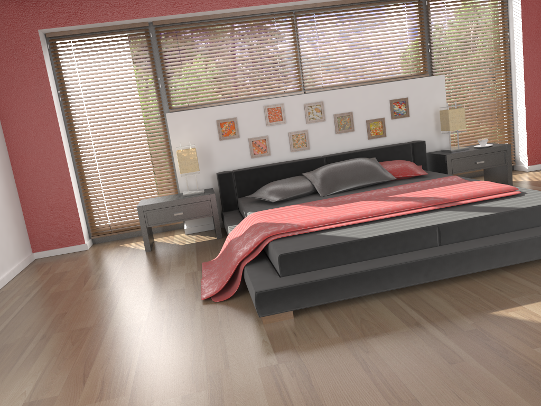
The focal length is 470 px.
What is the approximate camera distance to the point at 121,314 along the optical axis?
2.81 meters

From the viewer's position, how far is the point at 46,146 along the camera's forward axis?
4.45 metres

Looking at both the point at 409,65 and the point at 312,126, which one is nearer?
the point at 312,126

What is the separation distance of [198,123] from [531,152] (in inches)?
148

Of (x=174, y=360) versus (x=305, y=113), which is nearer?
(x=174, y=360)

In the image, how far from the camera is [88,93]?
459 centimetres

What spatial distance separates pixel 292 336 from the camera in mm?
2229

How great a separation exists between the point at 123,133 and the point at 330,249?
3.04m

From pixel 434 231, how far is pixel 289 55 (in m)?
2.92

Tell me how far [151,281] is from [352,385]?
6.47ft

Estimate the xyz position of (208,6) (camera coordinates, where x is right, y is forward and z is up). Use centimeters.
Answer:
(-59, 450, 188)

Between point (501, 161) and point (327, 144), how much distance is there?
1743 mm

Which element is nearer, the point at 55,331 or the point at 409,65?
the point at 55,331

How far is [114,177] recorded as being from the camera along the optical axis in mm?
4784

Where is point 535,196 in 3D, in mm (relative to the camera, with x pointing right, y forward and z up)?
(1666, 2940, 41)

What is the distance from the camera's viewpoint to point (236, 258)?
2.85 m

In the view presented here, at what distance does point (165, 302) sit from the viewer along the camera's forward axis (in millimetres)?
2918

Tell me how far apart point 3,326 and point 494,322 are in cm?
278

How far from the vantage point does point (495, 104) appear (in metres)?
5.36

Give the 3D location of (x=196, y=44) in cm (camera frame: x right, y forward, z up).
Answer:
(-75, 476, 161)

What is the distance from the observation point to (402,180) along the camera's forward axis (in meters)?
4.18

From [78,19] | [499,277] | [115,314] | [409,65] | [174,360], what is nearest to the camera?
[174,360]

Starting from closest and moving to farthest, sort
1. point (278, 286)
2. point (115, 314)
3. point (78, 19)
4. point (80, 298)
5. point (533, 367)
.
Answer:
point (533, 367) → point (278, 286) → point (115, 314) → point (80, 298) → point (78, 19)
